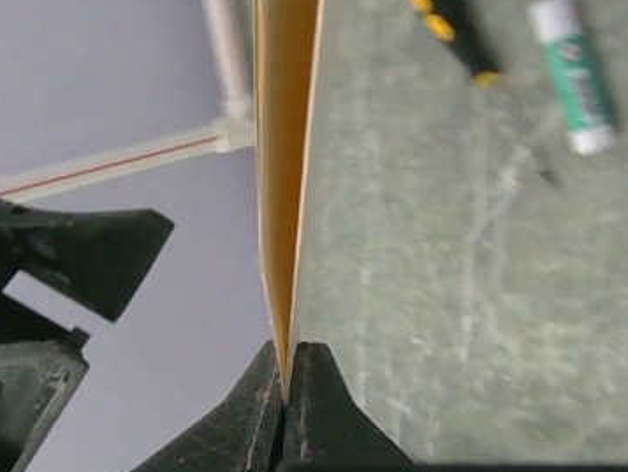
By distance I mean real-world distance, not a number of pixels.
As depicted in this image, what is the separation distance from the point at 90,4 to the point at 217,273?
0.300 metres

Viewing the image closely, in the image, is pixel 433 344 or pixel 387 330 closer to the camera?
pixel 433 344

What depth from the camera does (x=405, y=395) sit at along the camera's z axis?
67.2 centimetres

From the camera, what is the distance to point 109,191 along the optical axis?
0.771 meters

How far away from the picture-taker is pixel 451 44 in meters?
0.462

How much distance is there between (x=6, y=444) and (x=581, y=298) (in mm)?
323

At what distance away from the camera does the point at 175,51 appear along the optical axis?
79.5 centimetres

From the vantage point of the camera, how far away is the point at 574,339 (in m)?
0.466

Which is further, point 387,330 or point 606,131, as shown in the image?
point 387,330

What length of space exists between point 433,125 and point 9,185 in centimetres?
39.8

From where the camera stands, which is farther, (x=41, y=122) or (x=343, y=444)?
(x=41, y=122)

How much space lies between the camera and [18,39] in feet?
2.389

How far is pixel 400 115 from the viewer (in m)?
0.561

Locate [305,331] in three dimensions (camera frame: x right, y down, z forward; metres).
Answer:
(-0.009, 0.105, 0.831)

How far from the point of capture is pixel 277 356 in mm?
127

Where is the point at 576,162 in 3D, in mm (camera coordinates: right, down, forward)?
(147, -41, 426)

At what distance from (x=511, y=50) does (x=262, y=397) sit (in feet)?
1.254
